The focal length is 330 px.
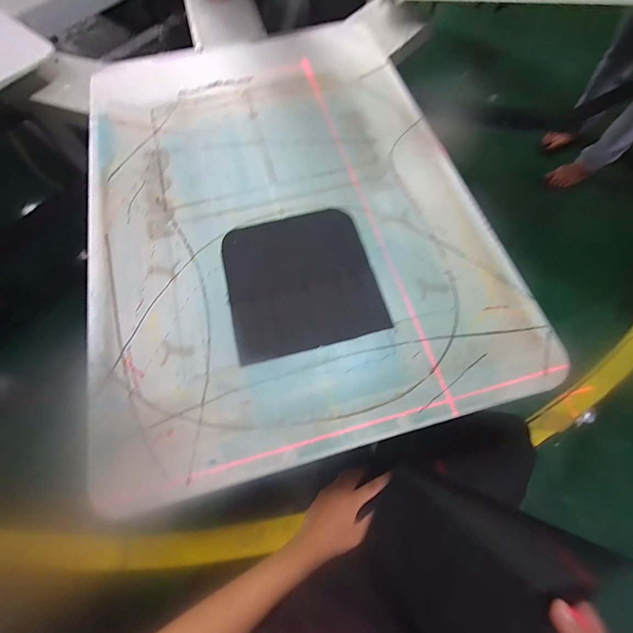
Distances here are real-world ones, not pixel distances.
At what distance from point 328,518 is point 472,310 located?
1.137 ft

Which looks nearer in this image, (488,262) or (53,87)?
(488,262)

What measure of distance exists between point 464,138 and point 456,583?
2287 mm

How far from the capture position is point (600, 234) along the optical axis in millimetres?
1760

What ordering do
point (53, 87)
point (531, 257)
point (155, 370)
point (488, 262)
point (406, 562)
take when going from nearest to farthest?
point (406, 562)
point (155, 370)
point (488, 262)
point (53, 87)
point (531, 257)

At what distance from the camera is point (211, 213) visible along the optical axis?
1.710ft

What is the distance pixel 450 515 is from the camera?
14.79 inches

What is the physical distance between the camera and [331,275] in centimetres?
47.0

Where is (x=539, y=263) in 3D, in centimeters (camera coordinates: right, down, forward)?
(134.0, -31.8, 195.1)

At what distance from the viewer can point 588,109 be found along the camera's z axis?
3.622 ft

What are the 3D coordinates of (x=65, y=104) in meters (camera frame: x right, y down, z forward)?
(-0.601, -0.509, 0.779)

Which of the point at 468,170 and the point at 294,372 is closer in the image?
the point at 294,372

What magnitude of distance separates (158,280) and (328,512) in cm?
41.0

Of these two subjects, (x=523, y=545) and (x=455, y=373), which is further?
(x=455, y=373)

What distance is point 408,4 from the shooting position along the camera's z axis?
2.540ft

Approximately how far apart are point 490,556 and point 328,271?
377 mm

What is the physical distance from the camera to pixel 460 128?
1983mm

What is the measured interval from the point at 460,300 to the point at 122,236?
0.520 m

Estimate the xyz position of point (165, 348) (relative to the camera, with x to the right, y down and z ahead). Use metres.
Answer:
(-0.201, 0.043, 0.434)

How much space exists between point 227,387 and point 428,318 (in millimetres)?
280

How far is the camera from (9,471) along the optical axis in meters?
1.610

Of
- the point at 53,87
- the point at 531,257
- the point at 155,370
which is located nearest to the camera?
the point at 155,370

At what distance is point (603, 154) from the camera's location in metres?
1.454
